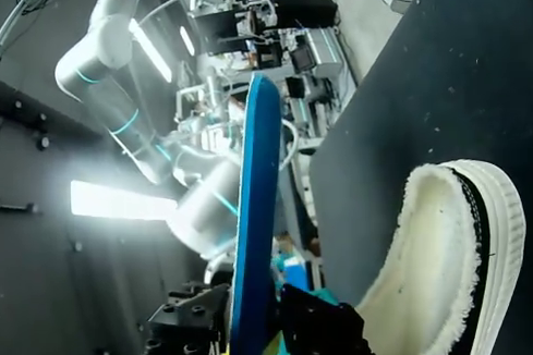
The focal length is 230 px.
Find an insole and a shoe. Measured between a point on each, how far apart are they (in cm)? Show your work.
Insole: at (254, 210), depth ≈ 7.6 cm
Shoe: at (445, 264), depth ≈ 10.5 cm
Difference in the image plane ≈ 12.4 cm
Depth difference = 10.5 - 7.6 = 2.9 cm
Total distance = √(difference in the image plane² + depth difference²) = √(12.4² + 2.9²) = 12.7 cm
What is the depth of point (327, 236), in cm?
55.2
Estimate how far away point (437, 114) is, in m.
0.118
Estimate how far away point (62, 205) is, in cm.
206.6
